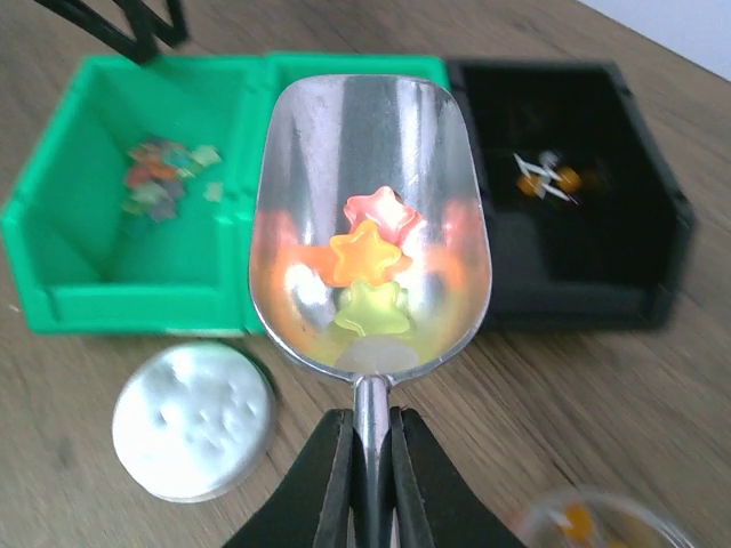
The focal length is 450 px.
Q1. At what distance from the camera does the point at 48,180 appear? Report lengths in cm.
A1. Approx. 25 centimeters.

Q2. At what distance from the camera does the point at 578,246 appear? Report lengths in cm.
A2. Approx. 32 centimeters.

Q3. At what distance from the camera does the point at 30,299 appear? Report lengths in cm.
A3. Approx. 24 centimeters.

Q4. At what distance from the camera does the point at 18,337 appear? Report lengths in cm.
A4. Approx. 28 centimeters.

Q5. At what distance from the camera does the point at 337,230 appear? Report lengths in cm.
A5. Approx. 12 centimeters.

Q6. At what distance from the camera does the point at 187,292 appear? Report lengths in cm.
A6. Approx. 24 centimeters.

